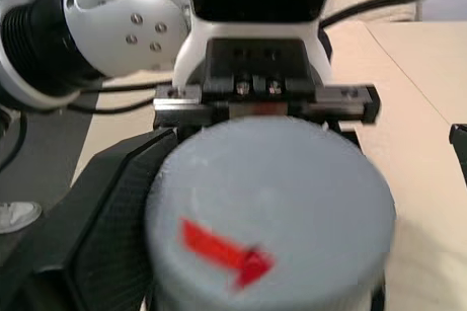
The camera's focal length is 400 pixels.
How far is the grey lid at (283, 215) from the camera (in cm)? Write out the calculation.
True span ≈ 4.8 cm
Opposite edges: (147, 219), (394, 213)
Apparent span = √((394 − 147)² + (219 − 213)²) = 247 px
Distance from the camera = focal length × true span ÷ apparent span = 400 × 4.8 ÷ 247 = 7.8 cm
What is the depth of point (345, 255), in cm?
6.9
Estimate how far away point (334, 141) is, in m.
0.09
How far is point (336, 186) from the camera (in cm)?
7.9
